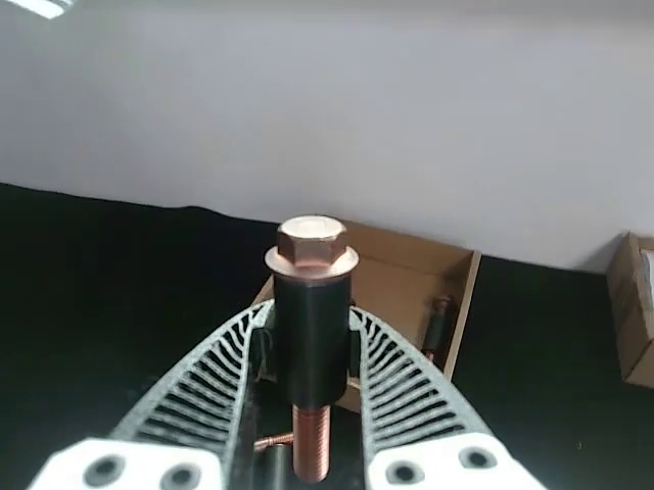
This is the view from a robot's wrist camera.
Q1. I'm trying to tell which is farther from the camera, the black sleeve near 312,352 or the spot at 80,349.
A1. The spot at 80,349

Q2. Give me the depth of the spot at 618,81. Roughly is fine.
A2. 32 cm

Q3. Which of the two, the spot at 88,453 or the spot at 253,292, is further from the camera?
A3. The spot at 253,292

